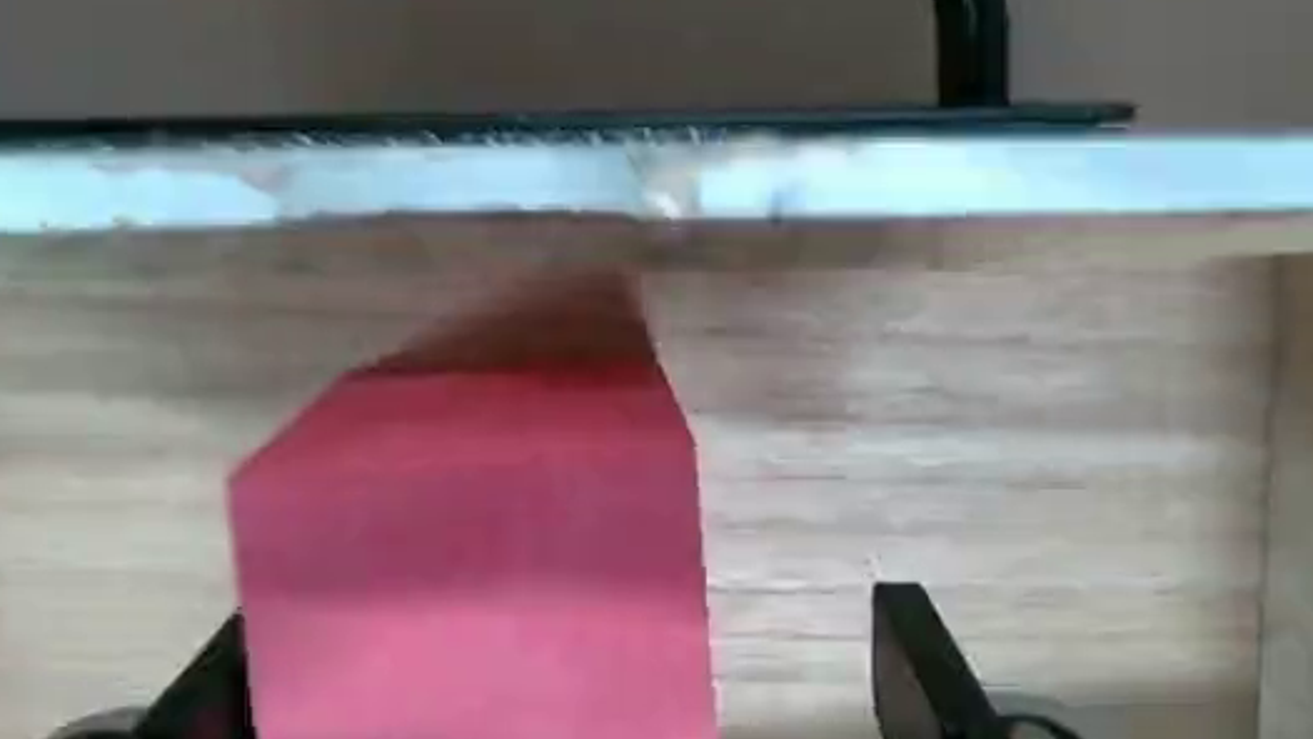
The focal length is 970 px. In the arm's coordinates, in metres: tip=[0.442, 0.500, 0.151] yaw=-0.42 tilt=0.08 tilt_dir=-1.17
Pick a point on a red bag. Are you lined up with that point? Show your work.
Red bag: pixel (475, 585)
Going straight down, the gripper lands at: (596, 590)
Offset right in the image ≈ -0.013 m
Offset up in the image ≈ 0.023 m
Image right, in the arm's axes = (cos(yaw), sin(yaw)) = (cos(-0.42), sin(-0.42)) = (0.913, -0.408)
Image up, in the arm's axes = (-sin(yaw), cos(yaw)) = (0.408, 0.913)
Move = offset right × image right + offset up × image up = -0.013 × (0.913, -0.408) + 0.023 × (0.408, 0.913) = (-0.002, 0.026) m
New position = tip + move = (0.442, 0.500) + (-0.002, 0.026) = (0.440, 0.526) m
Distance to move = √((-0.002)² + 0.026²) = 0.026 m
Lined up (within 0.02 m)? 0.026 ≥ 0.02, so no
